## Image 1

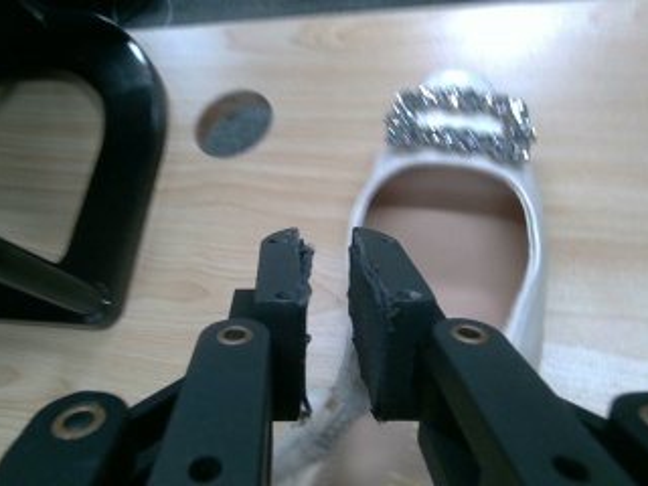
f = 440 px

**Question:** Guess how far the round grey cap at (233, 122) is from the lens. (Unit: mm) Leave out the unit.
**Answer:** 266

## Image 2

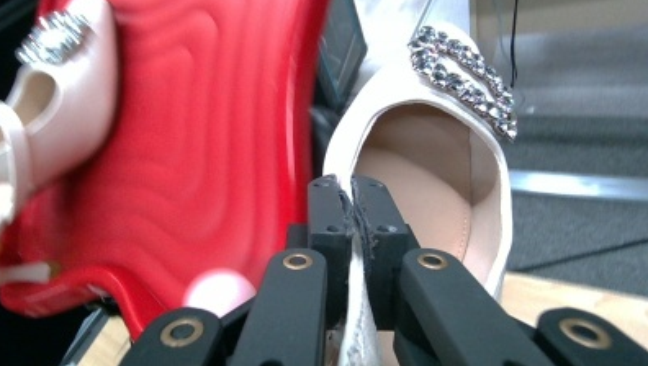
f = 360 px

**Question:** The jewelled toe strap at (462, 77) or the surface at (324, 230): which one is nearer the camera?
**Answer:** surface at (324, 230)

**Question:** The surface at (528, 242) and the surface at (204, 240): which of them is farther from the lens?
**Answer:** surface at (528, 242)

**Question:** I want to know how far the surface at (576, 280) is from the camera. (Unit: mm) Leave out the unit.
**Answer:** 1031

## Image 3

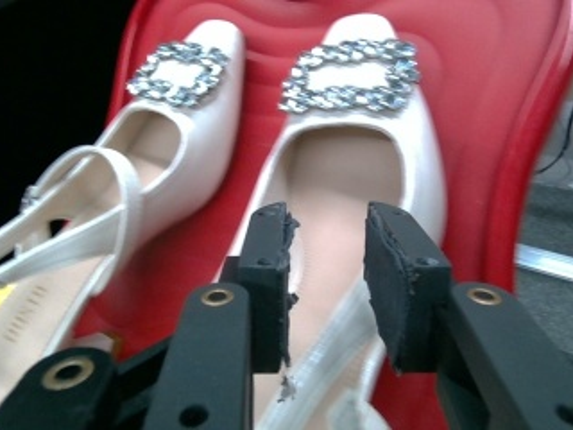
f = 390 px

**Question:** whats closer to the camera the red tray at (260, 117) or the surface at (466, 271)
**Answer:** surface at (466, 271)

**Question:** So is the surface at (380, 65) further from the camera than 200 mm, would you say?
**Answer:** No

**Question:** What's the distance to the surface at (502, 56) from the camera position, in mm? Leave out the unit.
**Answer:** 174

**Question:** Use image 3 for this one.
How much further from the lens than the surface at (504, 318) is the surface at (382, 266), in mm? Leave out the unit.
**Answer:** 27

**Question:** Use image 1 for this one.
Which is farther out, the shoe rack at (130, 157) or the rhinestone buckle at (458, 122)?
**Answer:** shoe rack

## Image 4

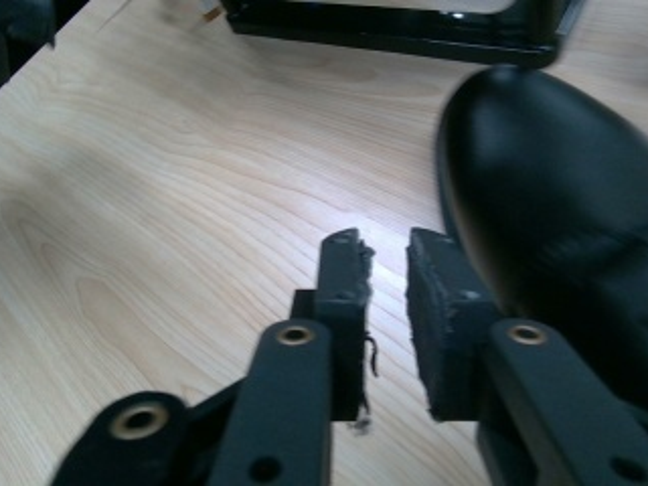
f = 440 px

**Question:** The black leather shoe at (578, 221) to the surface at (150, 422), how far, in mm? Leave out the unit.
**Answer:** 128

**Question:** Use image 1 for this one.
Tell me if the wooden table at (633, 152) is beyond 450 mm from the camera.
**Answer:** No

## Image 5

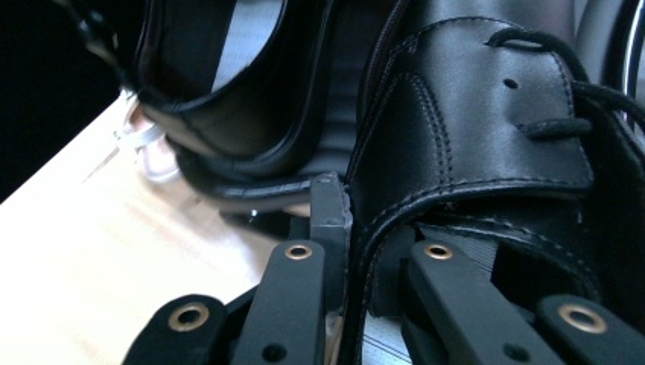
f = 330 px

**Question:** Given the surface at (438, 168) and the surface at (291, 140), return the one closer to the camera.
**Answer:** surface at (438, 168)

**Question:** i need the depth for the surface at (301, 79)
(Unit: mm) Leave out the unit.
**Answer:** 184

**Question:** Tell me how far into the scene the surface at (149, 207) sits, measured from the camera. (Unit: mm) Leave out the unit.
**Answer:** 353

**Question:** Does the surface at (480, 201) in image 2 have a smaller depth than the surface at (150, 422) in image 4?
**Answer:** No

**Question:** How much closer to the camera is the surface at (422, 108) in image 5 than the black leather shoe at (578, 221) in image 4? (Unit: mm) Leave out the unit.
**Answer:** 42

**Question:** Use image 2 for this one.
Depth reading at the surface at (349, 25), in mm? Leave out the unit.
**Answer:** 1782

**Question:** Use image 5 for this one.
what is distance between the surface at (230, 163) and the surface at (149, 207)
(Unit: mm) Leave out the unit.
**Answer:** 206

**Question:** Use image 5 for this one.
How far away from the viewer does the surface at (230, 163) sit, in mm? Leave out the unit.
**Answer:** 197

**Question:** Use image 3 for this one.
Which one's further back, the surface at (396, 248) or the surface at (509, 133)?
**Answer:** surface at (509, 133)

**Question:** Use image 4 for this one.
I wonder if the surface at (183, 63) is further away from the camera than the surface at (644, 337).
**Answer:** Yes

